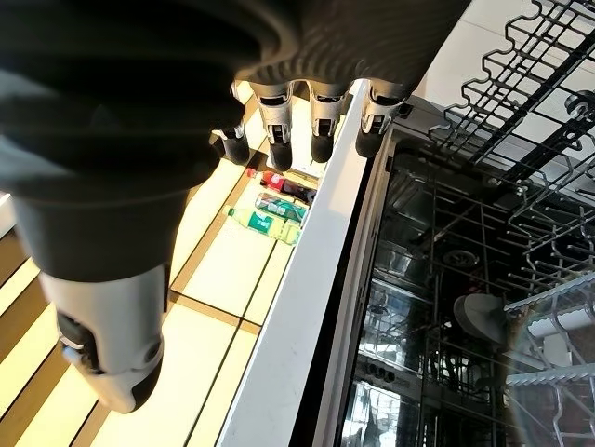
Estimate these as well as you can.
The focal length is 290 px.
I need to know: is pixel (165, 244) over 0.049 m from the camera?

yep

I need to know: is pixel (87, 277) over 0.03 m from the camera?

yep

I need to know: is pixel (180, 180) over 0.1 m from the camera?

nope

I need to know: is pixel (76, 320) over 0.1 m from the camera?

nope

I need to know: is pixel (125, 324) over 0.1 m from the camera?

nope

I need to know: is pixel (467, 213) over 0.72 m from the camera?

nope

